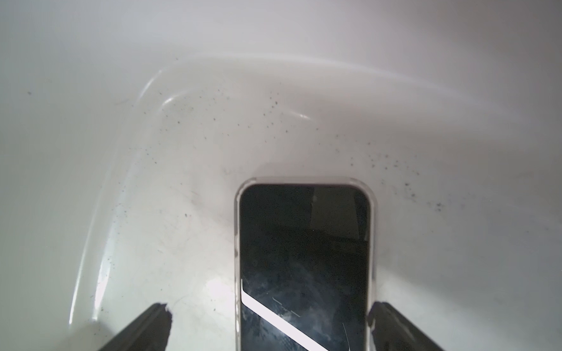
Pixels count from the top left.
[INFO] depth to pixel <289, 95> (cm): 12.4
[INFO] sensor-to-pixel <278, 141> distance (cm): 12.7
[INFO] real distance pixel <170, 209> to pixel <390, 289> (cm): 14.2
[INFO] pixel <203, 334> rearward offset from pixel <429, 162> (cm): 3.0
